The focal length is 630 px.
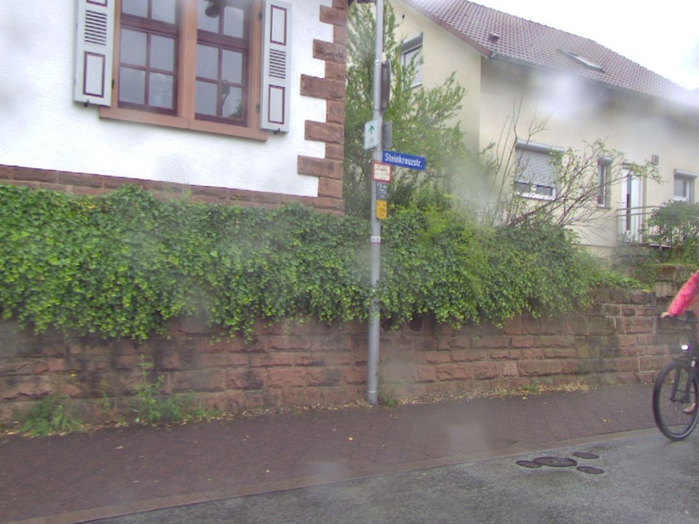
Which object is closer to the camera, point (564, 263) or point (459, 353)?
point (459, 353)

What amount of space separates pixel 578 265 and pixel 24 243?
7.60m

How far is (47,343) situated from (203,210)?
6.52 ft

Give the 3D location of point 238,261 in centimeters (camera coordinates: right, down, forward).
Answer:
(-114, -1, 635)

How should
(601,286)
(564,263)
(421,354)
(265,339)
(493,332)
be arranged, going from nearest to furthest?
(265,339)
(421,354)
(493,332)
(564,263)
(601,286)

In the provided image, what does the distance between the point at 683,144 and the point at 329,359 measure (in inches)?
685

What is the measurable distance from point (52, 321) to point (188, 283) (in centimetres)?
130

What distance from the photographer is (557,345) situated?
928cm

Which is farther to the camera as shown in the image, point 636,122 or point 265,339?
point 636,122

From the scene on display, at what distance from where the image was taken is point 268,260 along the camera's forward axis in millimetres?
6599

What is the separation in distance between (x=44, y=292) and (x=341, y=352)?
3.25 metres

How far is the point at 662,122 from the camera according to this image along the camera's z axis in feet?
64.9

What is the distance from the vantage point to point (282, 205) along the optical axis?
6.97m

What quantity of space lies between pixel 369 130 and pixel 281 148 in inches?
83.7

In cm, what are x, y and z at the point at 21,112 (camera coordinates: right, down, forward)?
(-389, -171, 707)

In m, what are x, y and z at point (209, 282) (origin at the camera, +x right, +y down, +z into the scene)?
(-1.42, 0.20, 6.25)

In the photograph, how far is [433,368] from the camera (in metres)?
7.84

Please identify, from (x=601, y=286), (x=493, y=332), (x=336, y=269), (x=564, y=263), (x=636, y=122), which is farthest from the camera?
(x=636, y=122)

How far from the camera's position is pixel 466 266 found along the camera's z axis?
803 cm

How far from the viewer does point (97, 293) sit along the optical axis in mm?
5510

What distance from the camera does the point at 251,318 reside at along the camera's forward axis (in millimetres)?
6515

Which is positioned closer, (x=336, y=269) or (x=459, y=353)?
(x=336, y=269)

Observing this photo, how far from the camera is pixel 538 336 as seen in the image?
9.03m
